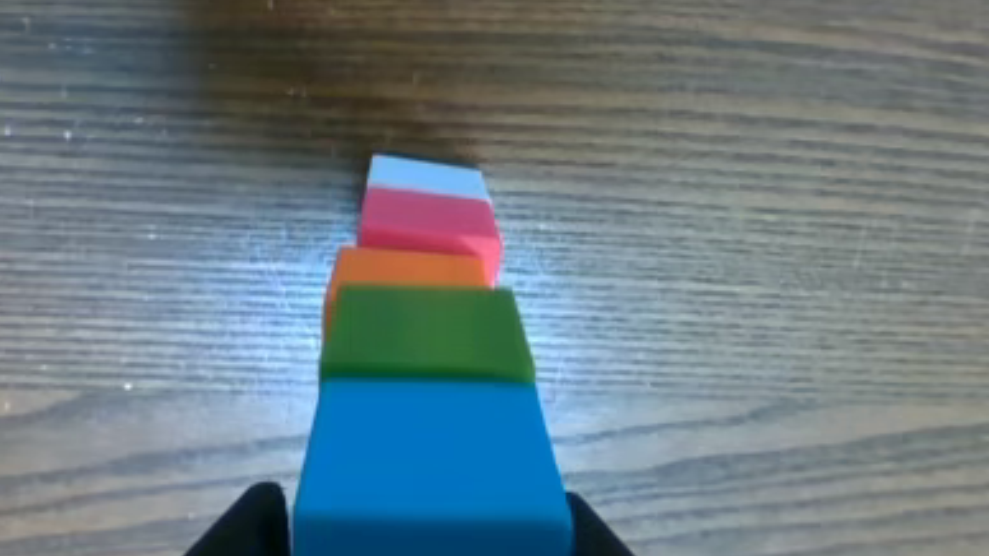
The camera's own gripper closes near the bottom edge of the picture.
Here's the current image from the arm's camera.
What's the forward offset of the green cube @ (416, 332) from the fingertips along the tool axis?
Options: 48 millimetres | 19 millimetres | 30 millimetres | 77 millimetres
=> 19 millimetres
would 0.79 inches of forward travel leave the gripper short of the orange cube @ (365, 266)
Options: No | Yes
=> Yes
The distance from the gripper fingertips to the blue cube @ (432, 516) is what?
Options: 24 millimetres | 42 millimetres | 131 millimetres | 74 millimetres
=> 24 millimetres
